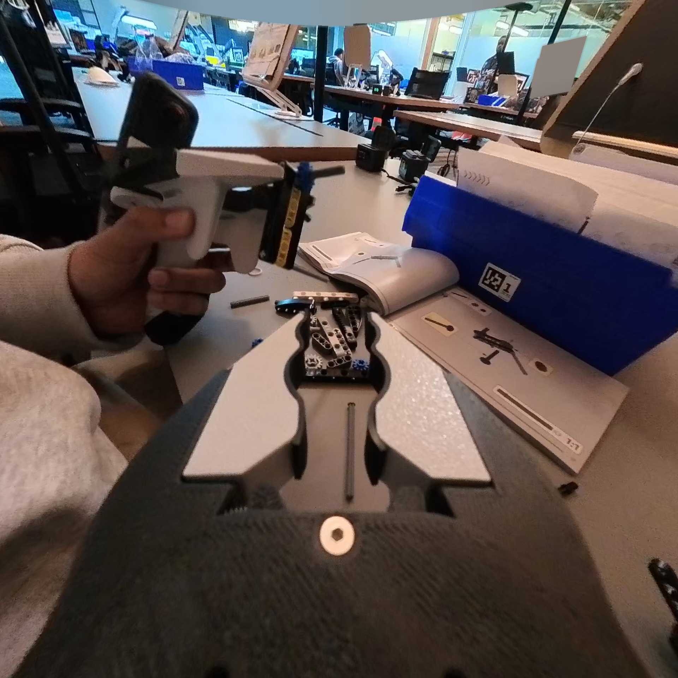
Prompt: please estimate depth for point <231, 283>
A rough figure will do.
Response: 0.31 meters.

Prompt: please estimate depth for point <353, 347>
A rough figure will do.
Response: 0.26 meters.

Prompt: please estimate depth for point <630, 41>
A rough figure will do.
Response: 0.34 meters.

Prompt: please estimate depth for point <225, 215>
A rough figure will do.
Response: 0.21 meters.

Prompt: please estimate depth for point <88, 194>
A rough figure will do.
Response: 0.68 meters.

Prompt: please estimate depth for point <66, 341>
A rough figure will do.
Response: 0.21 meters.

